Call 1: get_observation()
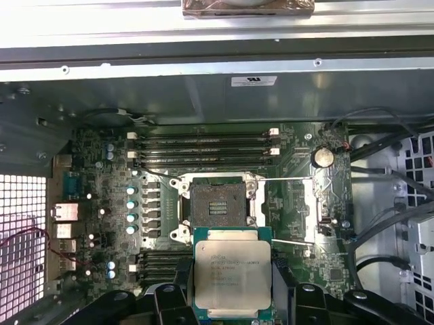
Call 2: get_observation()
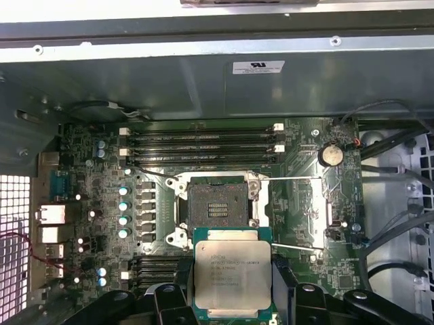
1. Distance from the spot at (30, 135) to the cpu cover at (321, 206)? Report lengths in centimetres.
23.3 cm
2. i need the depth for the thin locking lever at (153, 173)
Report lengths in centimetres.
26.8 cm
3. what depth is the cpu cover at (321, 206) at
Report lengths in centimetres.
21.7 cm
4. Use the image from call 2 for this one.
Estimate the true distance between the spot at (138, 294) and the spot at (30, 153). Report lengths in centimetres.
16.0 cm
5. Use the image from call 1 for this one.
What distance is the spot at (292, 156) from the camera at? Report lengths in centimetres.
28.9 cm
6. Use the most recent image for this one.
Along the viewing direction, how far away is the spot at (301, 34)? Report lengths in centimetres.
12.3 cm
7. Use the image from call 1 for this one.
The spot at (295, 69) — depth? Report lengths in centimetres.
14.5 cm
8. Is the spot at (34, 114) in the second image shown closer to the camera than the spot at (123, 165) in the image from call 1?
yes
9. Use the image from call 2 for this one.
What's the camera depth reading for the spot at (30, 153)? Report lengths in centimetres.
21.7 cm
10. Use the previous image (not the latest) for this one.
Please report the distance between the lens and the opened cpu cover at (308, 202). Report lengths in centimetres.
24.1 cm
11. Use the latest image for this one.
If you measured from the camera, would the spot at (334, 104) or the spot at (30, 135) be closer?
the spot at (30, 135)
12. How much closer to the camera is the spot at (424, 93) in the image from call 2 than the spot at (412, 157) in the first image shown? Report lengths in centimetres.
7.4 cm
